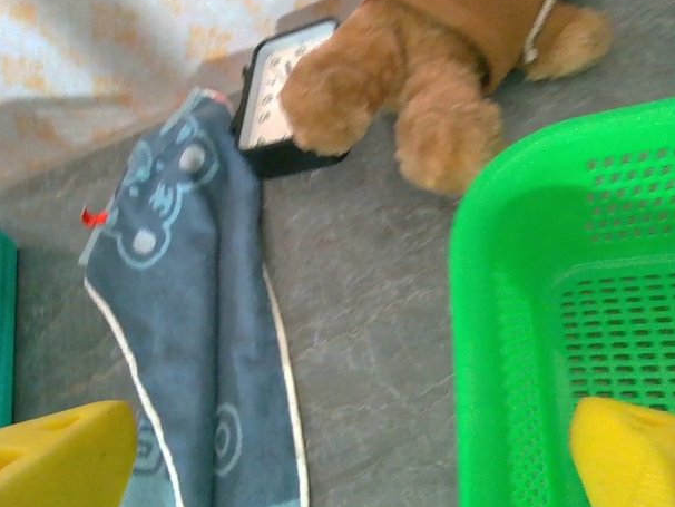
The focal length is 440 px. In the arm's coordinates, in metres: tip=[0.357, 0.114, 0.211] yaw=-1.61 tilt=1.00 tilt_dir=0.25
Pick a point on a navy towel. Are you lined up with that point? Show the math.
Navy towel: pixel (191, 327)
Spot straight below the gripper: (452, 447)
Error right in the image ≈ -0.221 m
Error up in the image ≈ 0.101 m
Image right, in the arm's axes = (cos(yaw), sin(yaw)) = (cos(-1.61), sin(-1.61)) = (-0.039, -0.999)
Image up, in the arm's axes = (-sin(yaw), cos(yaw)) = (0.999, -0.039)
Move = error right × image right + error up × image up = -0.221 × (-0.039, -0.999) + 0.101 × (0.999, -0.039) = (0.110, 0.217) m
Target = tip + move = (0.357, 0.114) + (0.110, 0.217) = (0.467, 0.331) m
Length of the move = √(0.110² + 0.217²) = 0.243 m
Lined up (within 0.02 m)? 0.243 ≥ 0.02, so no
